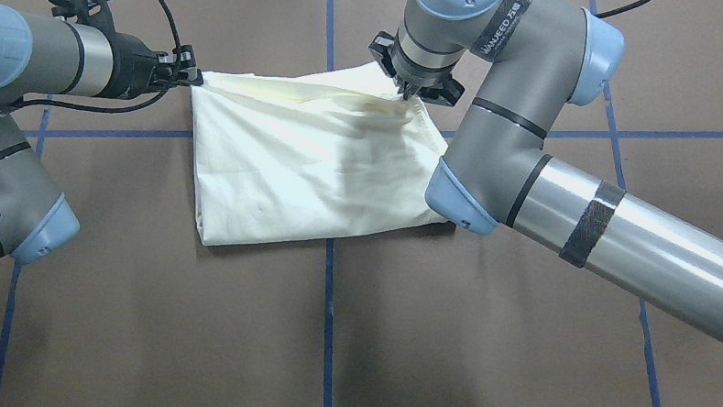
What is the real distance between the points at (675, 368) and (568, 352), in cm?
13.1
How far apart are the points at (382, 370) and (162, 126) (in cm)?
45.0
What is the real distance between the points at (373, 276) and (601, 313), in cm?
29.4
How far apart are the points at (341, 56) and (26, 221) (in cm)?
49.2
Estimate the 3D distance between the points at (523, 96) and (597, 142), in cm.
39.0
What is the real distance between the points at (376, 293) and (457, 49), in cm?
33.3
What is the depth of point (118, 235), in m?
0.846
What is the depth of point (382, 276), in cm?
82.6
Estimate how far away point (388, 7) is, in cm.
97.7
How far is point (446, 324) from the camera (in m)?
0.805
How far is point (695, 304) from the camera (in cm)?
51.3
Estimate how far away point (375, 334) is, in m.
0.801
